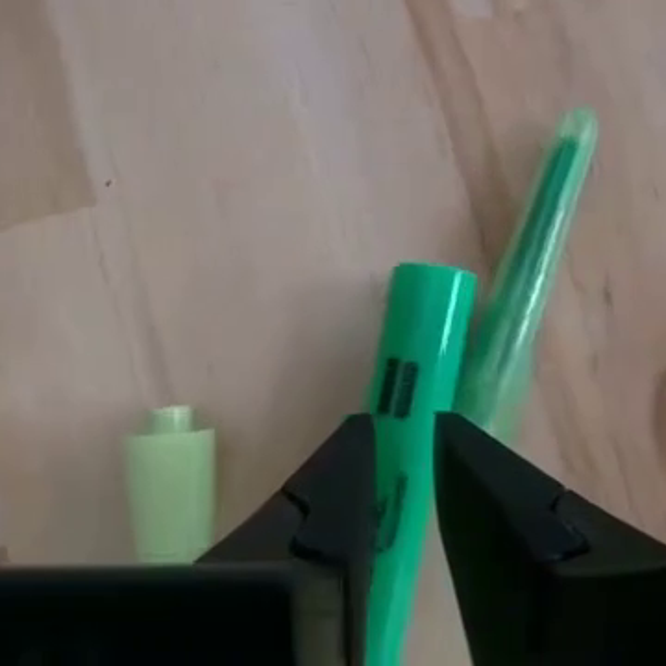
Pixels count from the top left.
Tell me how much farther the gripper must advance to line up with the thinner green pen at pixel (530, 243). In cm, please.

3.4 cm.

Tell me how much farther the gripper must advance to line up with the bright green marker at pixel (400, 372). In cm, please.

1.3 cm.

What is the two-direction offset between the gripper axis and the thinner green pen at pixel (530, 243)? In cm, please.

Right 2.8 cm, then up 2.8 cm.

